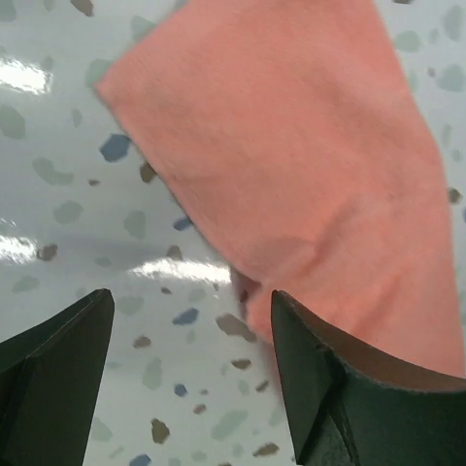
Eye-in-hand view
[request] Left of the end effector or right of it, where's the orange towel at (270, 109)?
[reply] Right.
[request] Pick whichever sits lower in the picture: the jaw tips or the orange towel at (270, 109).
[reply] The jaw tips.
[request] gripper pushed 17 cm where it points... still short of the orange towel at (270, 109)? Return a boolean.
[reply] False
